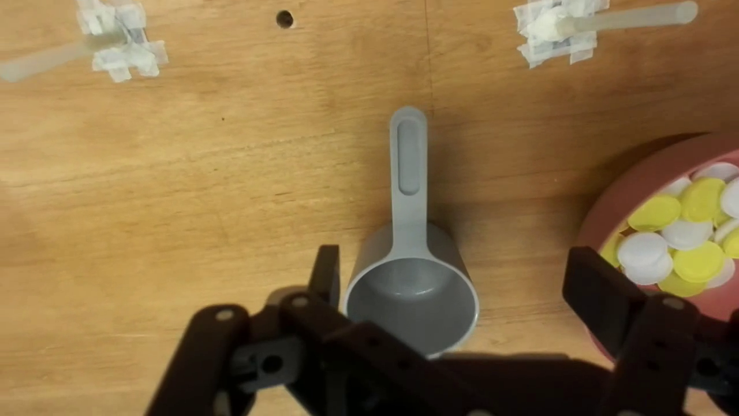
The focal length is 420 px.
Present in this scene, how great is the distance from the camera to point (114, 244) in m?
0.330

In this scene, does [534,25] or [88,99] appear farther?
[88,99]

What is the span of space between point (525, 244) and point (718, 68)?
153 mm

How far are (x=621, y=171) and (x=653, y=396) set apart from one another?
24.3 cm

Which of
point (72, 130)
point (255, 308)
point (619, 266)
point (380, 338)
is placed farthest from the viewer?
point (255, 308)

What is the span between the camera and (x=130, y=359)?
0.394 metres

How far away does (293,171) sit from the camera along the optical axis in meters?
0.291

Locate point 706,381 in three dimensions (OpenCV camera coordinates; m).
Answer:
(0.090, 0.046, 0.114)

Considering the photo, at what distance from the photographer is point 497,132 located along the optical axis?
10.64 inches

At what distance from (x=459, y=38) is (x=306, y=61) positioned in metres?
0.091

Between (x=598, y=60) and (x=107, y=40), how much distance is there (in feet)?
0.910

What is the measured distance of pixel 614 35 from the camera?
0.786ft

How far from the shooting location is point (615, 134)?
10.54 inches

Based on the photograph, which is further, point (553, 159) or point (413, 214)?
point (553, 159)

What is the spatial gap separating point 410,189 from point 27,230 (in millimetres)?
303

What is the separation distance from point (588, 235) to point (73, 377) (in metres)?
0.471

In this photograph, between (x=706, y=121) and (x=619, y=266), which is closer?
(x=706, y=121)

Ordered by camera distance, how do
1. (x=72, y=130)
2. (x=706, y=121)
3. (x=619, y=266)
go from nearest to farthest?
(x=706, y=121)
(x=72, y=130)
(x=619, y=266)

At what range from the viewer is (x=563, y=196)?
0.290m

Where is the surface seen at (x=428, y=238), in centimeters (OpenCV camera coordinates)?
(3.5, 1.8, 26.0)

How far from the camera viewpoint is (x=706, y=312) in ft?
0.992

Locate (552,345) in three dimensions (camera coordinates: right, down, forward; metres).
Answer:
(0.153, 0.115, 0.359)

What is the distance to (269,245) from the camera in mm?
322
